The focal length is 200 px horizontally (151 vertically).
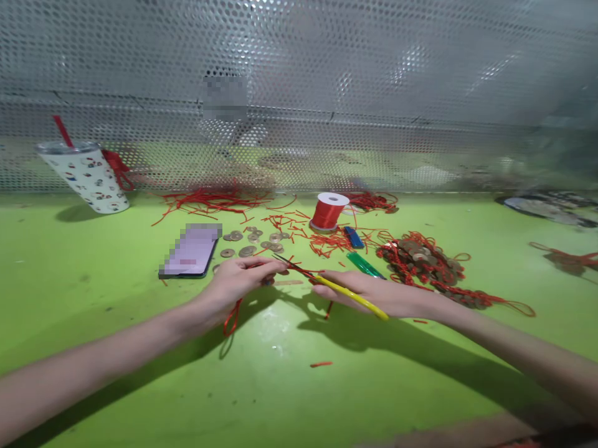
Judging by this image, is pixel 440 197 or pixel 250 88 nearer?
pixel 250 88

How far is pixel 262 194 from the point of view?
0.588 m

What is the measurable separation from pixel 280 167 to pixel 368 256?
1.949ft

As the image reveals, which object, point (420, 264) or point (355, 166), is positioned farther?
point (355, 166)

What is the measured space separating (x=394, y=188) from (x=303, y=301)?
2.164ft

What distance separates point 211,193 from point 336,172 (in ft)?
1.848

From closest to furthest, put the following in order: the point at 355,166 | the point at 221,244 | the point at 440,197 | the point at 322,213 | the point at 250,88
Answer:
the point at 221,244
the point at 322,213
the point at 250,88
the point at 440,197
the point at 355,166

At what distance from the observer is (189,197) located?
0.505 meters

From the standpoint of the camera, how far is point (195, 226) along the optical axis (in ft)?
1.272

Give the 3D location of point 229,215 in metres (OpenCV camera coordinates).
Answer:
(-0.171, -0.028, 0.469)

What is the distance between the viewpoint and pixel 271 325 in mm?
265

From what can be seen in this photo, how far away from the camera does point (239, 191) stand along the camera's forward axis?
1.885 ft

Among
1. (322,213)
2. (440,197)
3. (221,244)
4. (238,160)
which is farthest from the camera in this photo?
(440,197)

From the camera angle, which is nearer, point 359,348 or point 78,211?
point 359,348

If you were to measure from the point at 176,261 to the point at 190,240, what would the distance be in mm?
66

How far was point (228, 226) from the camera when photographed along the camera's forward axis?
0.434m

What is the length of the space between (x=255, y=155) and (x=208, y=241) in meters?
0.531

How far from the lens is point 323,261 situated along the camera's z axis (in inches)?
15.12

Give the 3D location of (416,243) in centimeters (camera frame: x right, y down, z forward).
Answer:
(24.3, 5.3, 44.0)

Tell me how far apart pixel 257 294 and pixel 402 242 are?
32.0cm

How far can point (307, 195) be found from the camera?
60.9 cm

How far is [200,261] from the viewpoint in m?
0.323

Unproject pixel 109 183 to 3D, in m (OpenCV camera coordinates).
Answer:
(-0.395, -0.114, 0.368)
